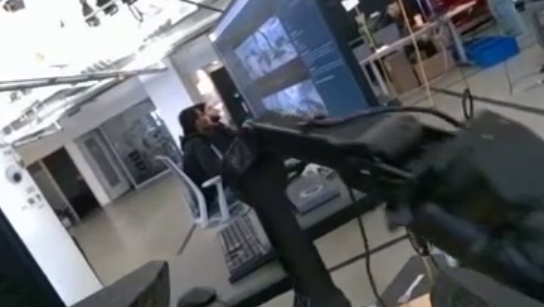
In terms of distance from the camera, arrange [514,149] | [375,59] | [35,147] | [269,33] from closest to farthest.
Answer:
[514,149] → [269,33] → [35,147] → [375,59]

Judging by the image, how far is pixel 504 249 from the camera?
386 mm

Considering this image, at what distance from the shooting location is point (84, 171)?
4.73m

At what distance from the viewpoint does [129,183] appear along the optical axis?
485.1 centimetres

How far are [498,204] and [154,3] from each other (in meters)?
4.75

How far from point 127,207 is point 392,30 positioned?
10.884 ft

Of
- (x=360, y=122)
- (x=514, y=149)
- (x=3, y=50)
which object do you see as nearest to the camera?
(x=514, y=149)

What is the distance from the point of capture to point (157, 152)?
494.1 cm

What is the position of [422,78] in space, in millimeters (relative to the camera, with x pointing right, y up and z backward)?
(1609, 791, -5370)

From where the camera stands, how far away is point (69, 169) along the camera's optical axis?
4.71 meters

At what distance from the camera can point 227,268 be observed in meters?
1.27

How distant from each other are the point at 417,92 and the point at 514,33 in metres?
1.14

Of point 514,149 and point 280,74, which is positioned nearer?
point 514,149

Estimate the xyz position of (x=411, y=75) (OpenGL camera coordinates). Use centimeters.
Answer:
(150.1, 82.6, -538.6)

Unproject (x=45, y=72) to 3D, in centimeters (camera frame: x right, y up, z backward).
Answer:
(-211.9, 75.0, -453.6)

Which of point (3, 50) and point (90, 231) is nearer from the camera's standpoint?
point (3, 50)

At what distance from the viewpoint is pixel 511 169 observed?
344 millimetres

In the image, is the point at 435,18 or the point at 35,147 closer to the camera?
the point at 35,147

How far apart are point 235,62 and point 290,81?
0.31 metres

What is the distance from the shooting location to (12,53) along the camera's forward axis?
4.21 meters

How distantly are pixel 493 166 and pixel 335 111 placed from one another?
2.392 ft

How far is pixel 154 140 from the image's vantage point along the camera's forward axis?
492.7 cm

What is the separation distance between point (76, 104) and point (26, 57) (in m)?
0.60
